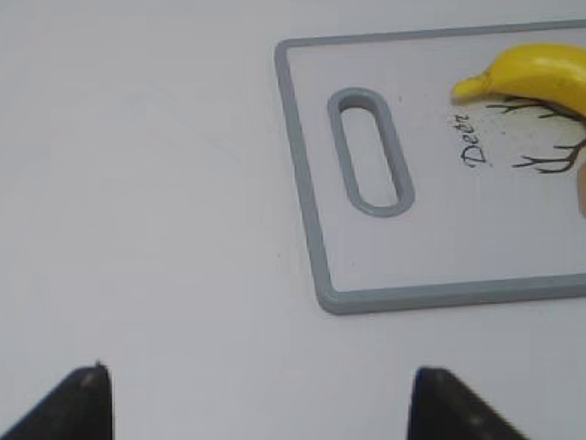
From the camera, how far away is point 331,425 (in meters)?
0.354

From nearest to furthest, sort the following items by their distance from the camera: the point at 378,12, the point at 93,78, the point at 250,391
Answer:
the point at 250,391
the point at 93,78
the point at 378,12

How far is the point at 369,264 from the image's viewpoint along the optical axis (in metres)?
0.411

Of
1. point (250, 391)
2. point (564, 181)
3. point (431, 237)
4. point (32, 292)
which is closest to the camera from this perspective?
point (250, 391)

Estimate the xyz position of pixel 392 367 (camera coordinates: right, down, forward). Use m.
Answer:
(0.050, 0.075, 0.376)

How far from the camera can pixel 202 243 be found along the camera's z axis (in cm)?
42.1

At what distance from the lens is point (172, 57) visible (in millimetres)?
526

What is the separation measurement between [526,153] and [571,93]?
1.90 inches

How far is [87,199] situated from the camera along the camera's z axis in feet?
1.440

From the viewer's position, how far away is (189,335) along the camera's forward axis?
1.254 ft

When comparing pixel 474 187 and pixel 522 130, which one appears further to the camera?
pixel 522 130

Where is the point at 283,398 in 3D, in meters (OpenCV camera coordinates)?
(-0.005, 0.088, 0.362)

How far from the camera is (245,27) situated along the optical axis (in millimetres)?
550

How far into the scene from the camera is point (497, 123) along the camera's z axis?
1.589 ft

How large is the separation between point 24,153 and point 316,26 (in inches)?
9.18

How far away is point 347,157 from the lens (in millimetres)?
463

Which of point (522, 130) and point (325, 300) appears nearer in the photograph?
point (325, 300)

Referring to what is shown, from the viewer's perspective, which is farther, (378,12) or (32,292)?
(378,12)

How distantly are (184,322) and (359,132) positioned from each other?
17.7 cm

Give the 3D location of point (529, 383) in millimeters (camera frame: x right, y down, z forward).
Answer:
(117, 81, 374)

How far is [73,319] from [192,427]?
0.294 ft

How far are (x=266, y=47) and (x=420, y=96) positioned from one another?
119mm

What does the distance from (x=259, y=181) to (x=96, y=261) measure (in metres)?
0.111
